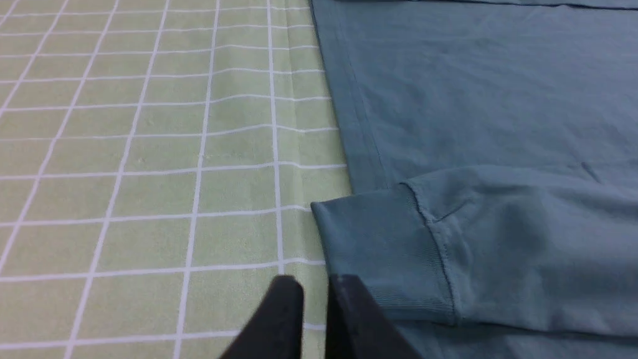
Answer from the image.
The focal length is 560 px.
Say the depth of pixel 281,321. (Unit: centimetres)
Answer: I'd estimate 9 cm.
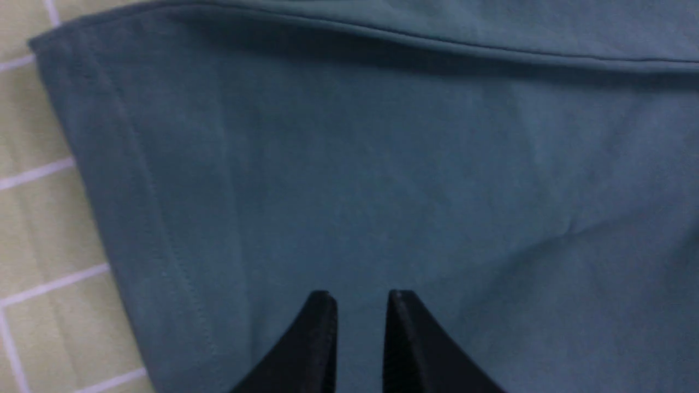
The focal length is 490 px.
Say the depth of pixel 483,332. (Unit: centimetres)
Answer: I'd estimate 19 cm.
